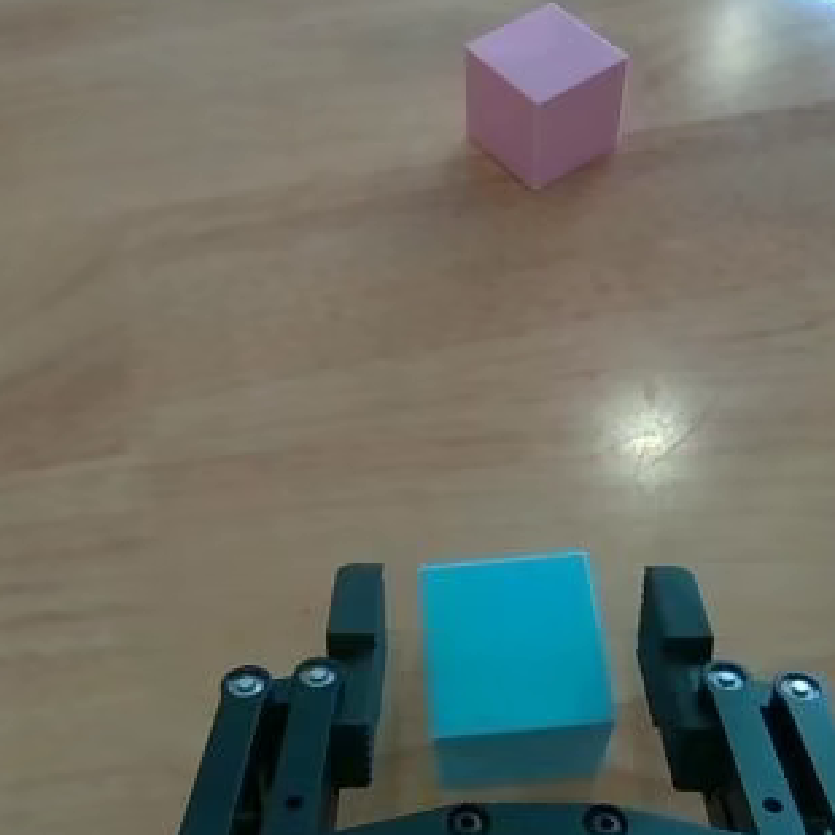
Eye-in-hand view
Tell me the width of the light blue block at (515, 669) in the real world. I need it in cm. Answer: 2.9 centimeters, roughly.
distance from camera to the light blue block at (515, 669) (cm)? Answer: Estimated at 17.2 centimeters.
